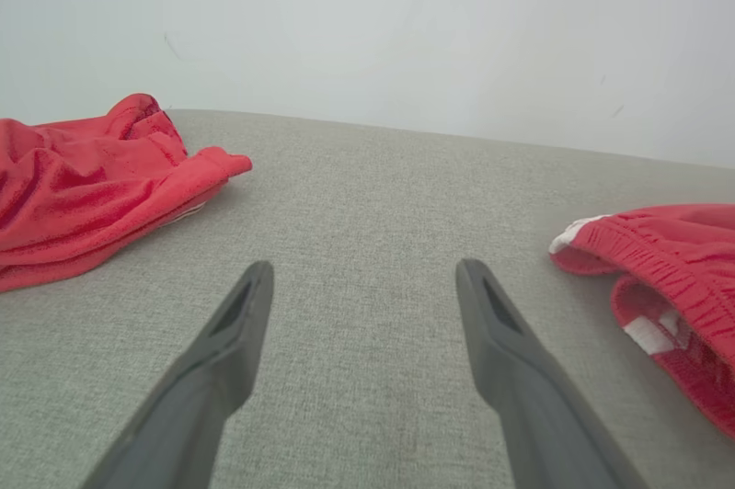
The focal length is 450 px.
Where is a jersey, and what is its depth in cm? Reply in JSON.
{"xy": [8, 187], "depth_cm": 20.8}
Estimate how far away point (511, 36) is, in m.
0.524
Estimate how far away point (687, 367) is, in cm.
19.7
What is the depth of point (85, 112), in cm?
63.9
